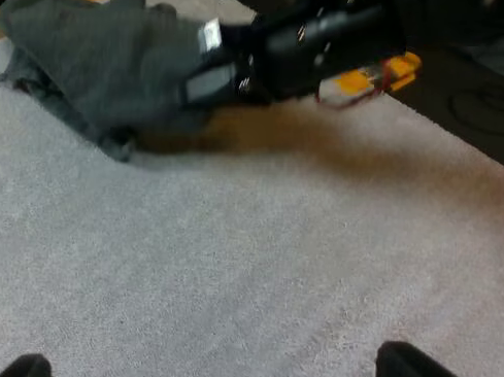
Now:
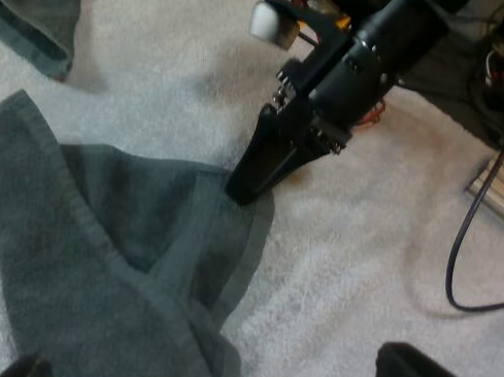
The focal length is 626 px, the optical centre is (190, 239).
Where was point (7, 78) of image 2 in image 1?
[76, 162]
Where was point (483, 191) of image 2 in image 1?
out of view
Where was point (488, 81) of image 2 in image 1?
out of view
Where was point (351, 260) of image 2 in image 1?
[421, 323]
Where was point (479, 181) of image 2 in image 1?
out of view
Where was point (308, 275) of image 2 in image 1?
[377, 341]
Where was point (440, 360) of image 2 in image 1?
out of view
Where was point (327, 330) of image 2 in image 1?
out of view
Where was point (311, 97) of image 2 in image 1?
moved
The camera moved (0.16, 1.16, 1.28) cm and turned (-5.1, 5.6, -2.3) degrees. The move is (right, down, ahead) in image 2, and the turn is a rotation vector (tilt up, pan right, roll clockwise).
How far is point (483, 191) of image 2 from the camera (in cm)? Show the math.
Same point in image 1: out of view, so can't triangulate
Estimated depth: about 57.4 cm
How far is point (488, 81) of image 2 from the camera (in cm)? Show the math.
Same point in image 1: out of view, so can't triangulate
Estimated depth: about 110.6 cm
